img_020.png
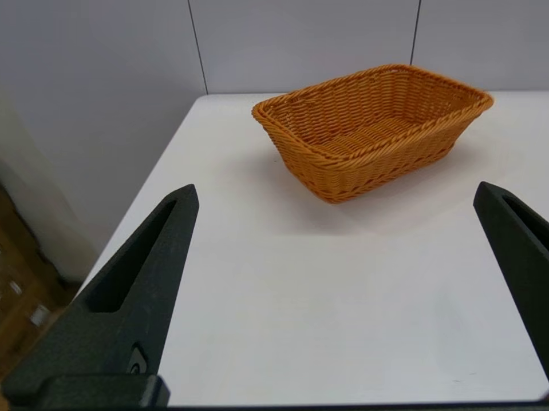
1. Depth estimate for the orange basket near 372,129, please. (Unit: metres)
0.594
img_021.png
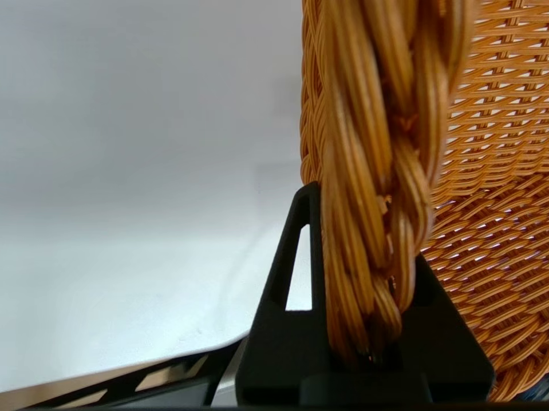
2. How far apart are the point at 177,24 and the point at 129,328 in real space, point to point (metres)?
0.225
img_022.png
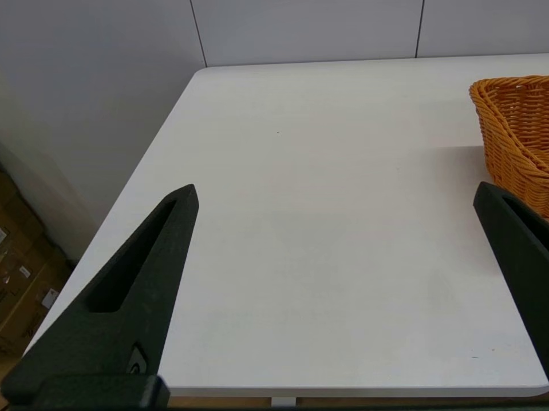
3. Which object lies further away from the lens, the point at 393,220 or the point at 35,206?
point at 35,206
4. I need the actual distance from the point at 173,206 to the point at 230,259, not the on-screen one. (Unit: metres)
0.260
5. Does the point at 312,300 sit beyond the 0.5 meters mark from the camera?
No.
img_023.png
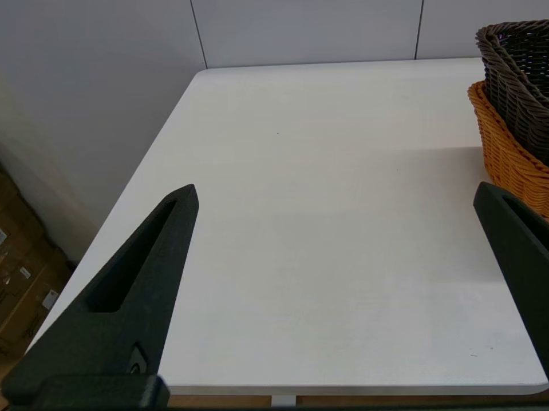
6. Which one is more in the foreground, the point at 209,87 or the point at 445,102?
point at 445,102
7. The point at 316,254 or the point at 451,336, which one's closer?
point at 451,336
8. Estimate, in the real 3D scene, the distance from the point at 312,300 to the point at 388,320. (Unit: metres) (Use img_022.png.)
0.066
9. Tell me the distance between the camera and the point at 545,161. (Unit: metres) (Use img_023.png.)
0.294
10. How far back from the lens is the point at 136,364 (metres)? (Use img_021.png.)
0.324
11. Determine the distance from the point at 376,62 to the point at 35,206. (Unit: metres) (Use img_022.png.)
0.998
